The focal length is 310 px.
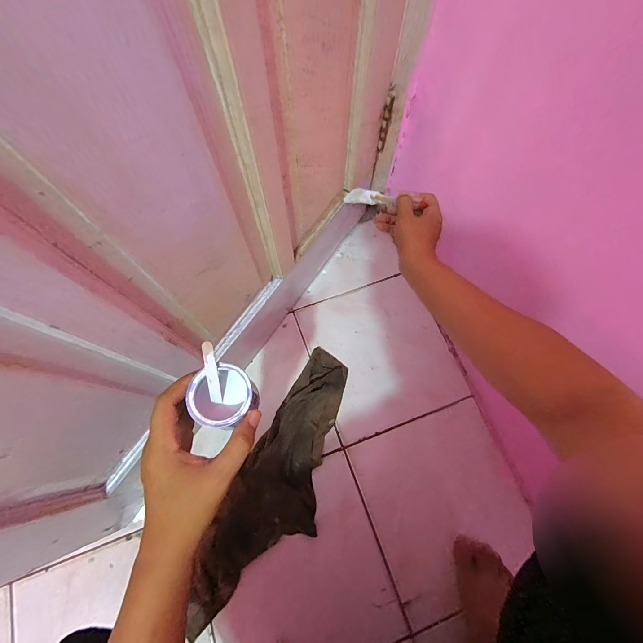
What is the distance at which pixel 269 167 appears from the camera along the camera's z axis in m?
0.335

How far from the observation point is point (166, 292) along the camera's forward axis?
0.315m

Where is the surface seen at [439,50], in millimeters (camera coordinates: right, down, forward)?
(164, -374, 431)

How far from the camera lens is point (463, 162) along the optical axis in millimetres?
459

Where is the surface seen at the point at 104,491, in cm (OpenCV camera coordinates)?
(-30.0, 23.5, 43.1)

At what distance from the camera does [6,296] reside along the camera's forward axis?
0.601ft

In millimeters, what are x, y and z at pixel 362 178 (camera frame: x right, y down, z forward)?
(80, -279, 610)

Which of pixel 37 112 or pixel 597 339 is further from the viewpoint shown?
pixel 597 339

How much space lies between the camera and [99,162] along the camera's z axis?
0.636ft

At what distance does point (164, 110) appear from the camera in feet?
0.693

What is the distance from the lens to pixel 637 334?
31.5 centimetres

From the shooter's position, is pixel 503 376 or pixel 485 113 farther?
pixel 485 113

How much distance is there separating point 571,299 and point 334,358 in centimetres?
40.6

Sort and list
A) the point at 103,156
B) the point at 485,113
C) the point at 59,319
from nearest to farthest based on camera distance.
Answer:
the point at 103,156, the point at 59,319, the point at 485,113

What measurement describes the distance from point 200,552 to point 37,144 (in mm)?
589

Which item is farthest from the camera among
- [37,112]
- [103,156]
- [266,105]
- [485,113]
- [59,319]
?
[485,113]

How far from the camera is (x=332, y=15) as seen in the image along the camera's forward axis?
300mm

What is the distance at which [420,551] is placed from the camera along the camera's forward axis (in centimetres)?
53.9

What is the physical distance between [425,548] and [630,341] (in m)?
0.452

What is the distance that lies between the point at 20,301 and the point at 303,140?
1.050 feet

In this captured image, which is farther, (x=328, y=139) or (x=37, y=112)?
(x=328, y=139)

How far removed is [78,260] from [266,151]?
7.86 inches

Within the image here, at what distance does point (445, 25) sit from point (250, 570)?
86.3cm
